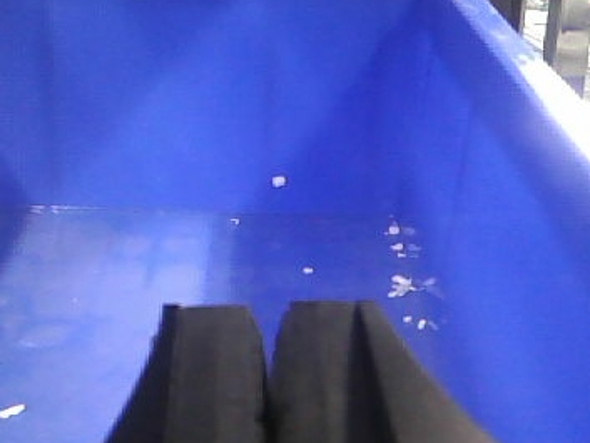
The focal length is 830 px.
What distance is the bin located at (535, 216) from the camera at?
11.7in
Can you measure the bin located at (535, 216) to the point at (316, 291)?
7.5in
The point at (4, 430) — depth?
14.6in
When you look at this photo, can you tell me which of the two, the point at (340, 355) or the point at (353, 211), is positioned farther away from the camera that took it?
The point at (353, 211)
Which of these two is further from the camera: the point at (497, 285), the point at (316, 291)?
The point at (316, 291)
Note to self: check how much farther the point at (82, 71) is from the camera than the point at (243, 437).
16.0in
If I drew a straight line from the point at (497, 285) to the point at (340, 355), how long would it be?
10.2in
